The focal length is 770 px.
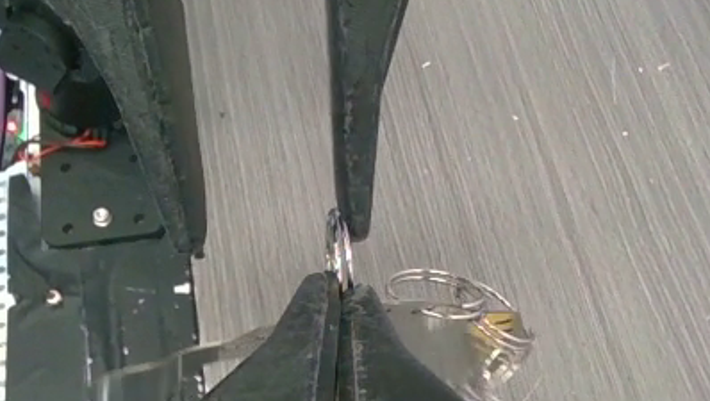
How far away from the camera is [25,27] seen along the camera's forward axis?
357 mm

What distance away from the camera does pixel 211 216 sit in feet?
1.506

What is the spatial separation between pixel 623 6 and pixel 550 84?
96mm

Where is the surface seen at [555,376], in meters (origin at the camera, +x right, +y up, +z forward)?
(0.112, -0.099, 0.430)

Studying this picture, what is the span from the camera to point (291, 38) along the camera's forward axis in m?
0.522

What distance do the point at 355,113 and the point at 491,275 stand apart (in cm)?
32.7

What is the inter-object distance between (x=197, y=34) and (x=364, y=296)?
0.419m

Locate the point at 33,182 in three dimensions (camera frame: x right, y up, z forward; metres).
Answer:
(-0.189, 0.010, 0.451)

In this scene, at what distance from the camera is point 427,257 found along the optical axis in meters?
0.457

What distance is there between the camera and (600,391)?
428mm

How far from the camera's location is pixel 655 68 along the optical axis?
1.749 feet

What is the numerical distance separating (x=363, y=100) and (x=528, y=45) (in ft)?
1.370

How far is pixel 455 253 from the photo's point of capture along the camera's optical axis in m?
0.459

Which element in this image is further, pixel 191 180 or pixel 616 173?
pixel 616 173

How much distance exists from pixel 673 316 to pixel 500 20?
230 millimetres

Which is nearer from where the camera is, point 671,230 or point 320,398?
point 320,398

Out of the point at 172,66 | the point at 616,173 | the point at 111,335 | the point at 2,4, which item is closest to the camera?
the point at 172,66

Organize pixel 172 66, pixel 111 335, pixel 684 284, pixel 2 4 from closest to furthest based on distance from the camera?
pixel 172 66 < pixel 2 4 < pixel 111 335 < pixel 684 284

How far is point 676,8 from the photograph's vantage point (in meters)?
0.559

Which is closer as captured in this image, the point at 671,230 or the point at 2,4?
the point at 2,4

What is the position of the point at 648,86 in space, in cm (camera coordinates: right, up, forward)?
(20.0, 7.8, 52.5)

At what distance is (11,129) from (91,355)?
0.161m

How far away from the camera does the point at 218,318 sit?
431 millimetres
